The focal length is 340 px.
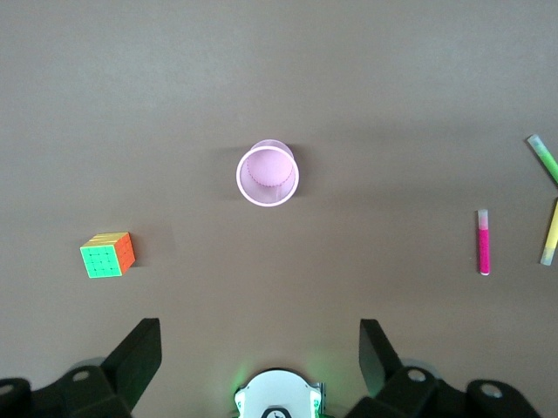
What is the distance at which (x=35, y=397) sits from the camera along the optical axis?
4.02 inches

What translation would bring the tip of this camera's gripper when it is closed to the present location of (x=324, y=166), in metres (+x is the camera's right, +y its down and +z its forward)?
(0.084, -0.141, 0.415)

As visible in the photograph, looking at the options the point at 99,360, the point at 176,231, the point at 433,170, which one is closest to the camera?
the point at 433,170

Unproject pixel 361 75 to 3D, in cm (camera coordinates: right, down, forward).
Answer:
(12.6, -21.7, 53.1)

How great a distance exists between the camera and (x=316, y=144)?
56.8 cm

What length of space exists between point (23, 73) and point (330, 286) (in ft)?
2.08

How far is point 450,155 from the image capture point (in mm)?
574

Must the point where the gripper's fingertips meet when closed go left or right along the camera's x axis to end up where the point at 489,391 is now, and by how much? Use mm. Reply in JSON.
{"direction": "right", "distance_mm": 69}

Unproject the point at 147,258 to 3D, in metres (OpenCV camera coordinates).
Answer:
(-0.254, 0.087, 0.640)

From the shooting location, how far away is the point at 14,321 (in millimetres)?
686

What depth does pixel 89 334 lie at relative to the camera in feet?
2.29

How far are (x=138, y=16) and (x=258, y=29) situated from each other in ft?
0.59

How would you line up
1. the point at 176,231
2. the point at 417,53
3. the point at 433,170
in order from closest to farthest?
1. the point at 417,53
2. the point at 433,170
3. the point at 176,231

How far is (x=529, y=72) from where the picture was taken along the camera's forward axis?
530 millimetres

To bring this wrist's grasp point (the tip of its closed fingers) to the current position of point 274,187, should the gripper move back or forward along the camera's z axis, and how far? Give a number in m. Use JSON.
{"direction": "forward", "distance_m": 0.412}

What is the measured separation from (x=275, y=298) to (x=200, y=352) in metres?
0.21

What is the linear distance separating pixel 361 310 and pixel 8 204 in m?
0.69

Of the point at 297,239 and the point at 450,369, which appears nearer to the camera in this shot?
the point at 297,239

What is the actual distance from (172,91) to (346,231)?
381mm

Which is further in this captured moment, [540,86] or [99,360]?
[99,360]

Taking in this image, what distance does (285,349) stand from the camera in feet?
2.32

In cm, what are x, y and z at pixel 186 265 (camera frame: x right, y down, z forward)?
(-18.2, 10.0, 64.3)

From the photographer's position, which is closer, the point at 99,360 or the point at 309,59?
the point at 309,59

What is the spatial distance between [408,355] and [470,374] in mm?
150

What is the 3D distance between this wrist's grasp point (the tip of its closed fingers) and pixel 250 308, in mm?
528

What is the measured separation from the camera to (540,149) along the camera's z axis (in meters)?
0.56

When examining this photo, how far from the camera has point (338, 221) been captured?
612 millimetres
